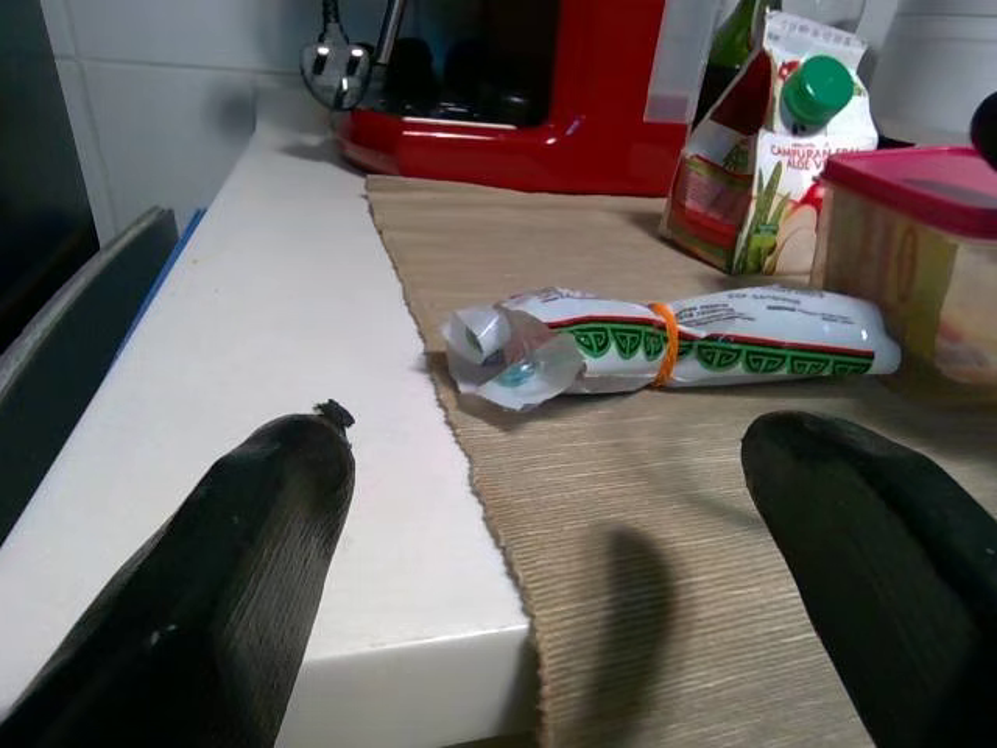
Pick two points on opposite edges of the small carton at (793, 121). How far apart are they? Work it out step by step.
Real size ≈ 12.7 cm
Edge pixels: (716, 265), (842, 31)
Size in pixels = √((842 - 716)² + (265 - 31)²) = 266 px
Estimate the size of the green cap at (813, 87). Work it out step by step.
Real size ≈ 2.7 cm
Edge pixels: (797, 70), (837, 111)
Size in pixels = √((837 - 797)² + (111 - 70)²) = 57 px
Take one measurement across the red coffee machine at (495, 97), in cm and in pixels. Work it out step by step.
Real size ≈ 26.2 cm
Edge pixels: (317, 97), (695, 97)
Size in pixels = 695 - 317 = 378 px
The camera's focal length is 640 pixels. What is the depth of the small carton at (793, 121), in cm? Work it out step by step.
Depth = focal length · real size / size in pixels = 640 · 12.7 / 266 = 30.6 cm
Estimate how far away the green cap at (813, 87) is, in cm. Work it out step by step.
Depth = focal length · real size / size in pixels = 640 · 2.7 / 57 = 30.3 cm
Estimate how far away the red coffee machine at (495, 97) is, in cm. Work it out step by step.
Depth = focal length · real size / size in pixels = 640 · 26.2 / 378 = 44.4 cm
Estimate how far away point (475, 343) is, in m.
0.175
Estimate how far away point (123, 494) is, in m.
0.137
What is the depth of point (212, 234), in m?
0.294
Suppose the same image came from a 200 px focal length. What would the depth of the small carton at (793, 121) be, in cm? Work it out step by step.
Depth = focal length · real size / size in pixels = 200 · 12.7 / 266 = 9.5 cm
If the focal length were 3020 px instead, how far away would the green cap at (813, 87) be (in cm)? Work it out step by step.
Depth = focal length · real size / size in pixels = 3020 · 2.7 / 57 = 143.1 cm
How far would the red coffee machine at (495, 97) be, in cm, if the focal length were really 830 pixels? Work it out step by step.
Depth = focal length · real size / size in pixels = 830 · 26.2 / 378 = 57.5 cm
